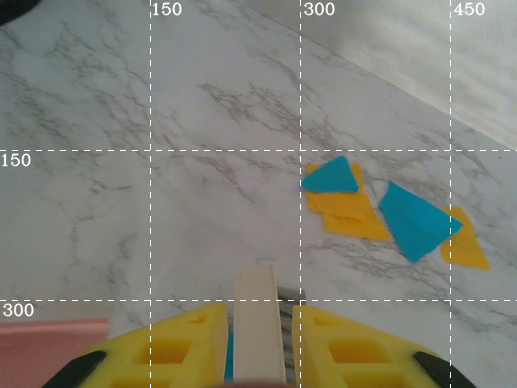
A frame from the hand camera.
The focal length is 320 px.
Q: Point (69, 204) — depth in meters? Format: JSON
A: {"answer_m": 0.235}
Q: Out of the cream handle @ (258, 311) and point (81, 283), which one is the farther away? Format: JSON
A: {"answer": "point (81, 283)"}
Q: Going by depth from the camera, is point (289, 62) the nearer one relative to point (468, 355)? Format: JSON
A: {"answer": false}
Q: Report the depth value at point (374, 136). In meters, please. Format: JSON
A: {"answer_m": 0.355}
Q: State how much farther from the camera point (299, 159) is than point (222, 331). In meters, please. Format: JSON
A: {"answer_m": 0.229}
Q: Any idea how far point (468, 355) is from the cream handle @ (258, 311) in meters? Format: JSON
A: {"answer_m": 0.250}
